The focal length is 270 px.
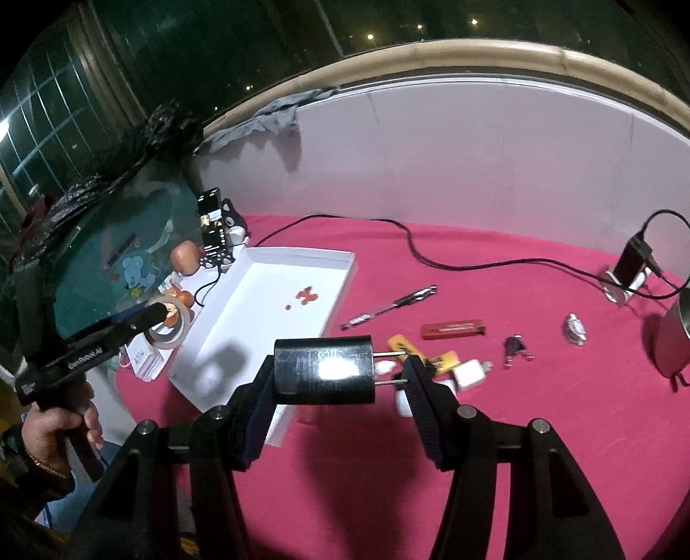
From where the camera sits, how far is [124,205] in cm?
46.1

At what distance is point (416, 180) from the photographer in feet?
1.30

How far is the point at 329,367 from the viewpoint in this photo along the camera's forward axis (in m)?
0.10

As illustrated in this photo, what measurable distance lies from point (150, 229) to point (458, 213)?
70.4 cm

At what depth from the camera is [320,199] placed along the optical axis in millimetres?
530

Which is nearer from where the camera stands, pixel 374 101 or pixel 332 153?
pixel 374 101

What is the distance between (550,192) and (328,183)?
15.50 inches

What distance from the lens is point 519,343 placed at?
0.24 metres

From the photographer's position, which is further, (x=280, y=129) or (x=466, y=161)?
(x=280, y=129)

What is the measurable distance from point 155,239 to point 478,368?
74.1 cm

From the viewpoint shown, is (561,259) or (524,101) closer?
(524,101)

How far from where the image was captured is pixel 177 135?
0.47m

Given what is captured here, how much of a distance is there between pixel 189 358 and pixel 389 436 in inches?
14.64

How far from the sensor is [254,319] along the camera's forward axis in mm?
444

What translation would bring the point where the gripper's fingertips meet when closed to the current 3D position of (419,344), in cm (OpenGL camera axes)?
(9.7, -3.2, -19.5)

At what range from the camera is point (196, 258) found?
1.959ft

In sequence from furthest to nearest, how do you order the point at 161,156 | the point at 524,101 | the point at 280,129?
the point at 161,156
the point at 280,129
the point at 524,101

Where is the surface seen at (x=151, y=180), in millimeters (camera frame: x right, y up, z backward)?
(-495, 286, -513)

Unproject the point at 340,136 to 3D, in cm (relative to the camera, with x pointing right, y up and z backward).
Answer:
(-0.4, 25.7, -38.9)

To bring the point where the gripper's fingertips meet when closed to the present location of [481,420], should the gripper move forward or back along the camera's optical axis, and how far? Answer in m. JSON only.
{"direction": "back", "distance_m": 0.063}

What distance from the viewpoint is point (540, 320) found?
0.903 ft

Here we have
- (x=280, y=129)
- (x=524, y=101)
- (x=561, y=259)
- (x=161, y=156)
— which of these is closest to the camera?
(x=524, y=101)

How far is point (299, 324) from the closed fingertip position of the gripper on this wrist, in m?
0.29

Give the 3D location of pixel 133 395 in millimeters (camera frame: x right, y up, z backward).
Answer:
(-471, -236, -427)

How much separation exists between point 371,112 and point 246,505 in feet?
1.92

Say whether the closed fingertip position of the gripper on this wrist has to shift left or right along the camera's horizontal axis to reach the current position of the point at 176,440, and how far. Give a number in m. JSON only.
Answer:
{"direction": "left", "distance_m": 0.053}

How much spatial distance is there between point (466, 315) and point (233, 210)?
0.52 m
